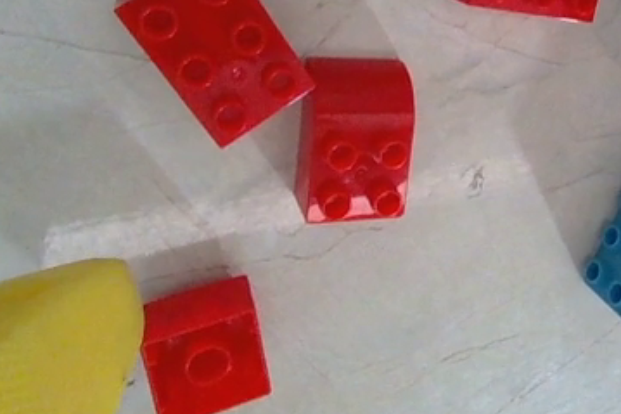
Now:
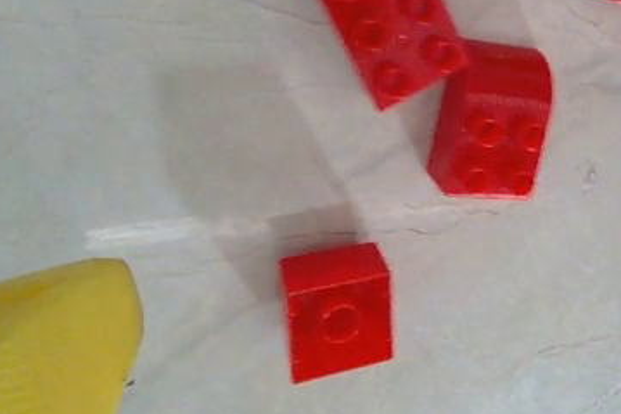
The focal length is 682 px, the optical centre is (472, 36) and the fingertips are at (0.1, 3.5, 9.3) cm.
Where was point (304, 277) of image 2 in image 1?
[166, 322]
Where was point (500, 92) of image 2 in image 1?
[356, 112]
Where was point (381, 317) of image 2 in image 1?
[252, 354]
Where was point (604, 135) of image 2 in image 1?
[487, 138]
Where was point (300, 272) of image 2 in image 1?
[161, 317]
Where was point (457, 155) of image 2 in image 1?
[316, 180]
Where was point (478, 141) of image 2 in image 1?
[333, 166]
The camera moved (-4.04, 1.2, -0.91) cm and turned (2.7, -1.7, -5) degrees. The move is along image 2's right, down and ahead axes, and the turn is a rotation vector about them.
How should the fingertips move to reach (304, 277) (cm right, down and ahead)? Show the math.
Match in image 1: (166, 322)
Lens distortion: small
Corrected for the turn = (166, 322) rotated by (-2.7, 1.7, 5) degrees = (159, 329)
Parallax in x = 159 - 304 = -145 px
Pixels from centre = 159 - 472 = -313 px
Depth = (focal length * move right - pixels from centre * move ahead) / parallax = (682 * (-4.04) - (-313) * (-0.91)) / (-145) = (-2755.28 - 284.83) / (-145) = -3040.11 / (-145) = 21.0 cm
Right of the camera = (x - centre x) * depth / focal length = (304 - 472) * 21.0 / 682 = -5.2 cm
Down from the camera = (y - centre y) * depth / focal length = (277 - 36) * 21.0 / 682 = 7.4 cm
From the fingertips = (right, down, depth) - fingertips = (-5.2, 7.4, 21.0) - (0.1, 3.5, 9.3) = (-5.3, 3.9, 11.7) cm
Would closing now pinch that exact spot? no
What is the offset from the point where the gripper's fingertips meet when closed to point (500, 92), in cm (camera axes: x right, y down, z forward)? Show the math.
Match in image 1: (356, 112)
Lens distortion: small
Corrected for the turn = (356, 112) rotated by (-2.7, 1.7, 5) degrees = (368, 135)
Parallax in x = 368 - 500 = -132 px
Pixels from centre = 368 - 472 = -104 px
Depth = (focal length * move right - pixels from centre * move ahead) / parallax = (682 * (-4.04) - (-104) * (-0.91)) / (-132) = (-2755.28 - 94.64) / (-132) = -2849.92 / (-132) = 21.6 cm
Right of the camera = (x - centre x) * depth / focal length = (500 - 472) * 21.6 / 682 = 0.9 cm
Down from the camera = (y - centre y) * depth / focal length = (92 - 36) * 21.6 / 682 = 1.8 cm
From the fingertips = (right, down, depth) - fingertips = (0.9, 1.8, 21.6) - (0.1, 3.5, 9.3) = (0.8, -1.7, 12.3) cm
Would closing now pinch that exact spot? no
